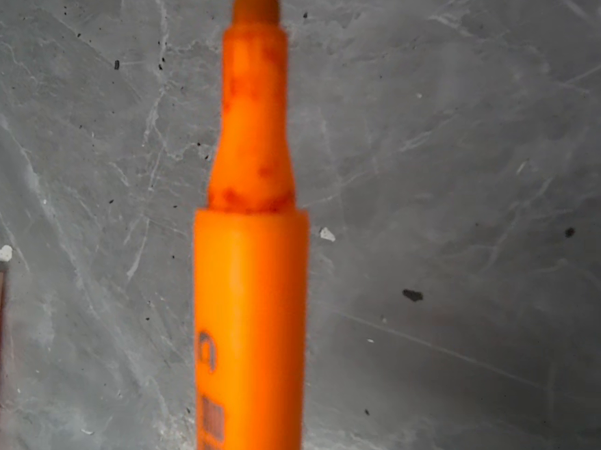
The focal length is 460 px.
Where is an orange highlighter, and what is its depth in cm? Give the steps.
Location: (251, 228)
Edge pixels: (195, 336), (304, 336)
Size in the image = 304 − 195 = 109 px
Real size ≈ 1.4 cm
Depth = focal length × real size / size in the image = 460 × 1.4 / 109 = 5.9 cm
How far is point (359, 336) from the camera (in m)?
0.161
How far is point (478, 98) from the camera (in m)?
0.147
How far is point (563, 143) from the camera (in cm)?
13.7
